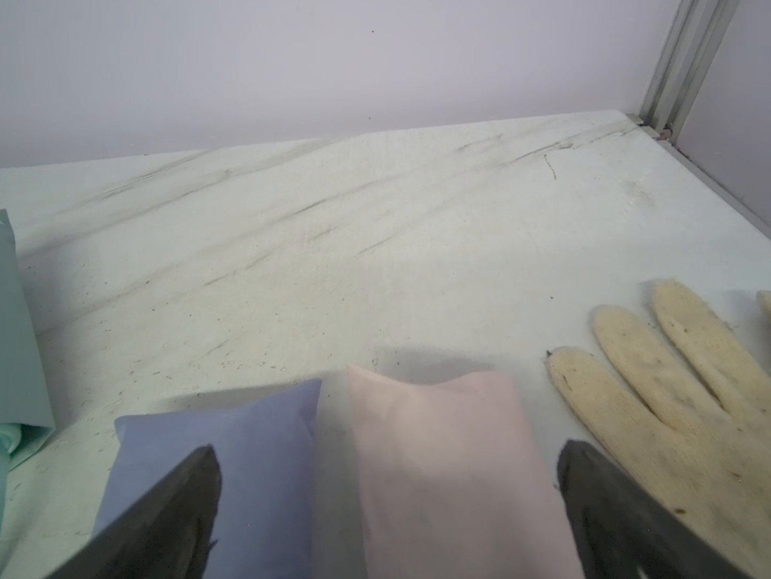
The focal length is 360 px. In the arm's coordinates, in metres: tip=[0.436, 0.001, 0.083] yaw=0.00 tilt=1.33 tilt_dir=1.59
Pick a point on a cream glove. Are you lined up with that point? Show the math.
Cream glove: pixel (713, 389)
Where the gripper would land, going straight down: (399, 542)
Error right in the picture ≈ 0.144 m
Error up in the picture ≈ 0.050 m
Picture right, in the arm's axes = (cos(yaw), sin(yaw)) = (cos(0.00), sin(0.00)) = (1.000, 0.000)
Picture up, in the arm's axes = (-sin(yaw), cos(yaw)) = (0.000, 1.000)
Move = error right × picture right + error up × picture up = 0.144 × (1.000, 0.000) + 0.050 × (0.000, 1.000) = (0.144, 0.050) m
Target = tip + move = (0.436, 0.001) + (0.144, 0.050) = (0.580, 0.051) m
Length of the move = √(0.144² + 0.050²) = 0.152 m
Lined up (within 0.02 m)? 0.152 ≥ 0.02, so no
